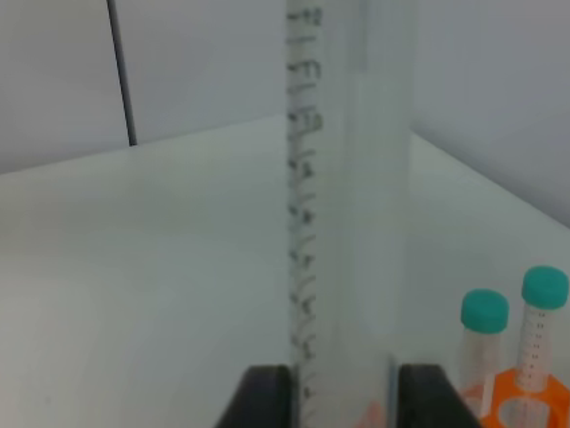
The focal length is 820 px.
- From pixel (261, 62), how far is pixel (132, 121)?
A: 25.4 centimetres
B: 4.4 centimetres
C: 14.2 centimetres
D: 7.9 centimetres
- C
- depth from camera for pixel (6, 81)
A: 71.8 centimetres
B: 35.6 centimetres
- A
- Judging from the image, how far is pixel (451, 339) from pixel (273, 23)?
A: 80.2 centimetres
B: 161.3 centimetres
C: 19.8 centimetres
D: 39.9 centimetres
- D
